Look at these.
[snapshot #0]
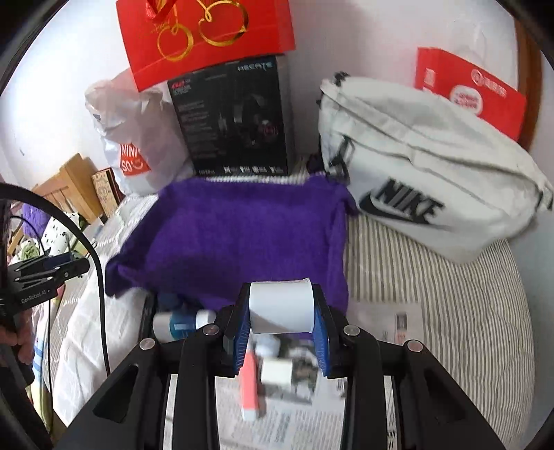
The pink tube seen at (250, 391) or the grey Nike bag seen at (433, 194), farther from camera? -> I think the grey Nike bag.
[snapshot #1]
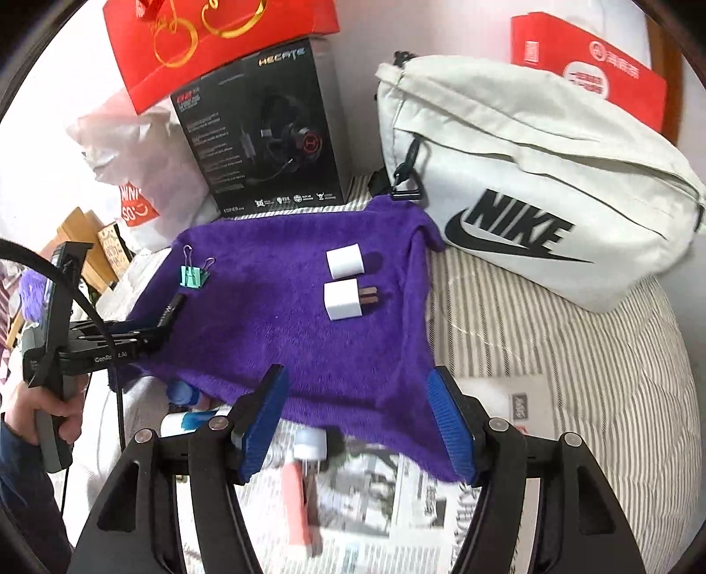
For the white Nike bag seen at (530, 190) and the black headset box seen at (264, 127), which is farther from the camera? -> It's the black headset box.
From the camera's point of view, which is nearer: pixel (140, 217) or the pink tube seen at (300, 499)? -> The pink tube seen at (300, 499) is the nearer one.
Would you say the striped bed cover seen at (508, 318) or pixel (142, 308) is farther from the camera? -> Pixel (142, 308), I'd say.
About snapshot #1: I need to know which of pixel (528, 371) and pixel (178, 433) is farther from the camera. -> The more distant is pixel (528, 371).
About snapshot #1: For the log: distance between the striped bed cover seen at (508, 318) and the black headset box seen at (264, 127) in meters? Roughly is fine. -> Straight line: 0.35 m.
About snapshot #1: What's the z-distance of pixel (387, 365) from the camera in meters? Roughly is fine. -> The camera is 0.21 m from pixel (387, 365).
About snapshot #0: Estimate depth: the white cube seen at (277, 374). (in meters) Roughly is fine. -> That's 0.17 m.
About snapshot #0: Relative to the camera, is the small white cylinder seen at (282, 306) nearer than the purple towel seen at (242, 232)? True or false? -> true
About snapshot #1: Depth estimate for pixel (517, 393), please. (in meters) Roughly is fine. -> Roughly 0.17 m from the viewpoint.
